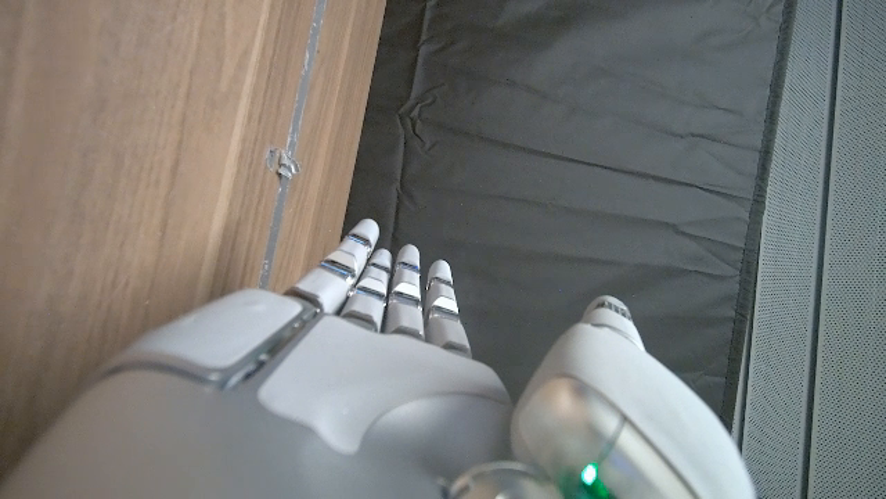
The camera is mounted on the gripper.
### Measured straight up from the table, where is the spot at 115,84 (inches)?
About 0.0 inches

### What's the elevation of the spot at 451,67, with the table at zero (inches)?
About 5.3 inches

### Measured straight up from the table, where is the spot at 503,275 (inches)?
About 11.5 inches

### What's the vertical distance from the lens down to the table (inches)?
About 4.5 inches

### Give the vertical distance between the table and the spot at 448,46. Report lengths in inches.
About 4.8 inches

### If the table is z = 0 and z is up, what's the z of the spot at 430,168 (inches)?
About 5.1 inches

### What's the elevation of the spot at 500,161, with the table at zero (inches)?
About 9.9 inches

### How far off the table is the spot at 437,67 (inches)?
About 4.3 inches

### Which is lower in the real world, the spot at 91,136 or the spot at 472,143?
The spot at 91,136

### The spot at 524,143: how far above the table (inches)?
About 11.5 inches

